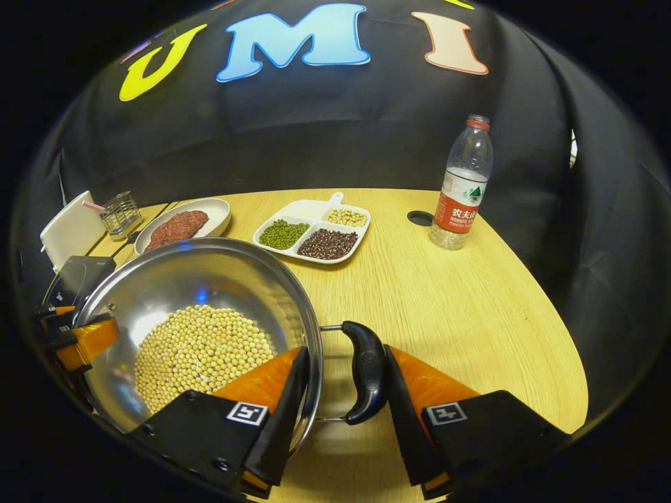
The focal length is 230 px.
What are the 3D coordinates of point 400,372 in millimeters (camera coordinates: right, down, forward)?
(35, 74, 101)

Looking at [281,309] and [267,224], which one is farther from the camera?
[267,224]

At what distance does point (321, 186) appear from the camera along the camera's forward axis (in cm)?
52.7

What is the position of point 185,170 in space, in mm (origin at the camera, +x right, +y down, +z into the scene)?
(-412, -253, 475)

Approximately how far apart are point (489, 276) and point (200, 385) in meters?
0.378

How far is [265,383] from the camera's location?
3.60 inches

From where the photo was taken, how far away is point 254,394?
0.265ft

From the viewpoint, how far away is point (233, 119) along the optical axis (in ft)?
1.321

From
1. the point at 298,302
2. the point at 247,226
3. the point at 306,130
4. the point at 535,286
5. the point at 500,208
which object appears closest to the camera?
the point at 298,302

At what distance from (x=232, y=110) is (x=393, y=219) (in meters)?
0.469

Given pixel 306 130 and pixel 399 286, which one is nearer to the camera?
pixel 399 286

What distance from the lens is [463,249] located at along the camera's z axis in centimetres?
31.9

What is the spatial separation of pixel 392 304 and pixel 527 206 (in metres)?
0.633

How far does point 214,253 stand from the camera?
212mm

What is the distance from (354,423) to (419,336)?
0.136 meters

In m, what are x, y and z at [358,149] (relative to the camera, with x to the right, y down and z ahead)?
(0.051, -0.265, 0.465)

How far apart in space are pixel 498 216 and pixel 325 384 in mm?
671

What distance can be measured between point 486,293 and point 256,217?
16.30 inches

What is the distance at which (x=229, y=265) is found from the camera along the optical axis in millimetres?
212

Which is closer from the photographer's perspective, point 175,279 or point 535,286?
point 175,279

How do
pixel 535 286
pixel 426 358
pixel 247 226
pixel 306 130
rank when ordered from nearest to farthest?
pixel 426 358 < pixel 535 286 < pixel 247 226 < pixel 306 130

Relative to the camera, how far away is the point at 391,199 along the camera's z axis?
47.1cm

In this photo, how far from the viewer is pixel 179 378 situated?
14.1cm
